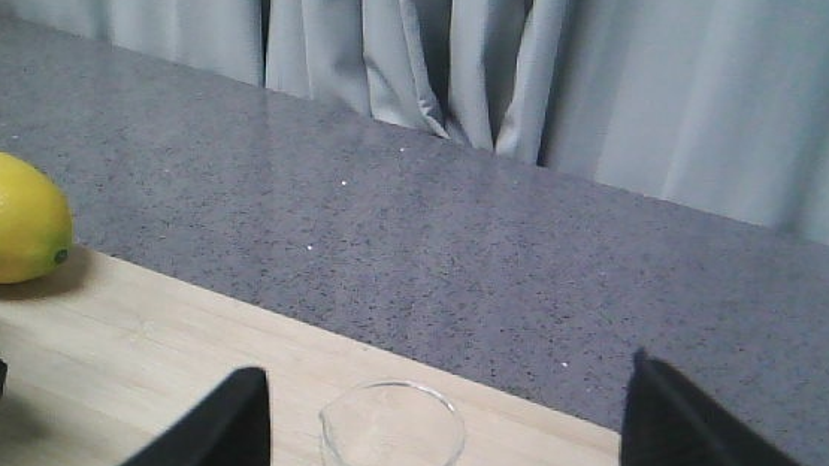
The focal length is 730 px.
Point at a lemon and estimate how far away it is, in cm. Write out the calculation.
Location: (12, 217)
Opposite edges: (24, 162), (24, 281)
Size in the image = 281 - 162 = 119 px
Physical size ≈ 6.2 cm
Depth = focal length · physical size / size in the image = 730 · 6.2 / 119 = 38.0 cm
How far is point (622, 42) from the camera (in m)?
0.619
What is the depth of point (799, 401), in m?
0.419
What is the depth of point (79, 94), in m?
0.658
